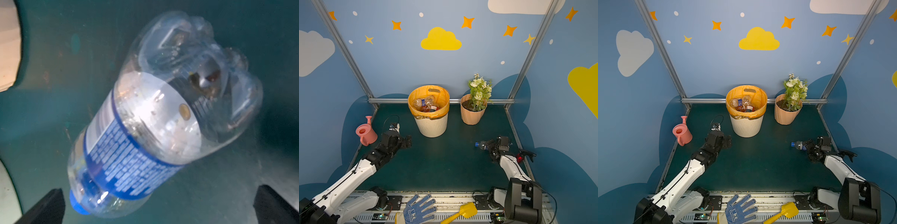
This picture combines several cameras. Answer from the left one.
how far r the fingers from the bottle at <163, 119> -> 4.0 cm.
